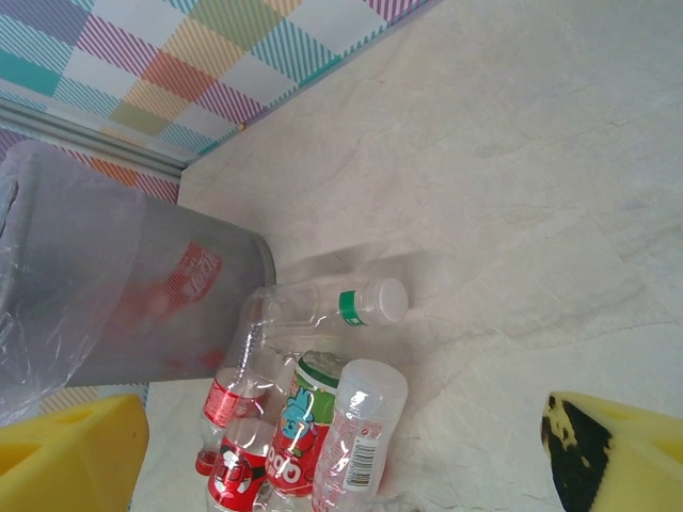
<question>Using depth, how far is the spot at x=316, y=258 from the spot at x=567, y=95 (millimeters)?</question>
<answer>295 mm.</answer>
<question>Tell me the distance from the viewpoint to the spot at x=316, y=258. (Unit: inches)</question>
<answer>19.5 in.</answer>
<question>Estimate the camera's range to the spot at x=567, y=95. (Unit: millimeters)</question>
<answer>312 mm.</answer>
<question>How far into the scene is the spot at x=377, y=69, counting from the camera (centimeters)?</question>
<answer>48.2 cm.</answer>
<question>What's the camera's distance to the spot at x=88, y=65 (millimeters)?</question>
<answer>619 mm.</answer>
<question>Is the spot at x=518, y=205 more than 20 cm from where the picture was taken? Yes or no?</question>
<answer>Yes.</answer>
